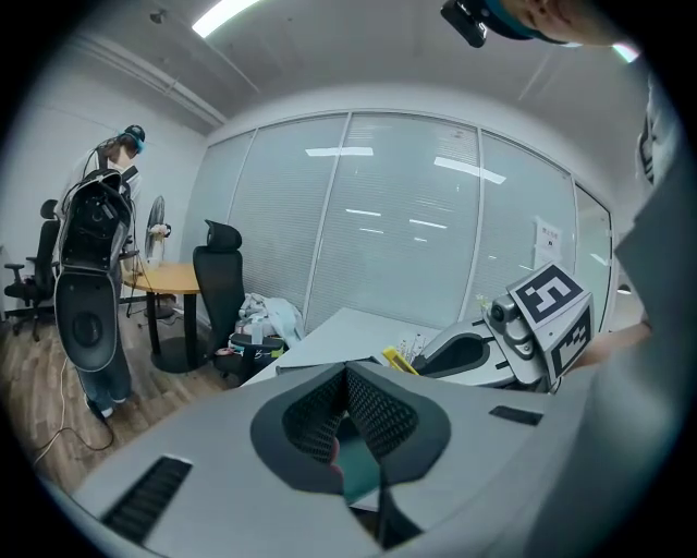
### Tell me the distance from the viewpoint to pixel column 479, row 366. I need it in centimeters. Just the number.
12.3

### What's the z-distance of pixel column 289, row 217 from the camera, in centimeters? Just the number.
128.8

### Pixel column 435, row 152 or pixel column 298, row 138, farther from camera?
pixel column 298, row 138

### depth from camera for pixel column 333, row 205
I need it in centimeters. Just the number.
119.0

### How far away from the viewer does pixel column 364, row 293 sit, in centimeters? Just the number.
116.0

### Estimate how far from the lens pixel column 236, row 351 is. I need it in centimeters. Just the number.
82.9

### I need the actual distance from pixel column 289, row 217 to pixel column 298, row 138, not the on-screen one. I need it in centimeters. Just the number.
82.2

